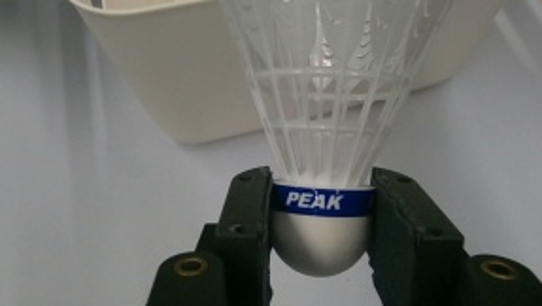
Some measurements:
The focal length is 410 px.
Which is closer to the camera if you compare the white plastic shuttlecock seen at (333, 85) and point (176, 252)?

The white plastic shuttlecock seen at (333, 85).

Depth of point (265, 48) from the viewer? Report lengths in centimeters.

7.8cm.

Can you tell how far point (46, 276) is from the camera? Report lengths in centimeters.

27.6cm.

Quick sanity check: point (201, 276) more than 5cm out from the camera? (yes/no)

Yes.

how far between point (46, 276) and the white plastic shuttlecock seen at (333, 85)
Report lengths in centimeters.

27.5cm.

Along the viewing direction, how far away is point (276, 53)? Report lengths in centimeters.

7.7cm.

